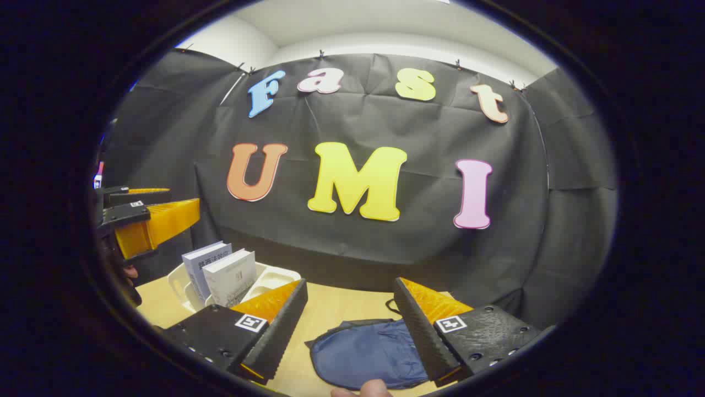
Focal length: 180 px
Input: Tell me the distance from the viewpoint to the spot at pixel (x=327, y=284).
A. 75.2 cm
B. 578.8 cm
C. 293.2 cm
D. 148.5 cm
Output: A. 75.2 cm
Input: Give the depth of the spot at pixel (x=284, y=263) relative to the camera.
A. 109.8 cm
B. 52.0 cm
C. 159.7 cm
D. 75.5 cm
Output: D. 75.5 cm
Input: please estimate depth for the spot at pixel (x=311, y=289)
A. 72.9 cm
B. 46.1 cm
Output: A. 72.9 cm
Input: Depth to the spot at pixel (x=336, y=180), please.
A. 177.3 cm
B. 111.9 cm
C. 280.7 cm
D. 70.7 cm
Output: D. 70.7 cm
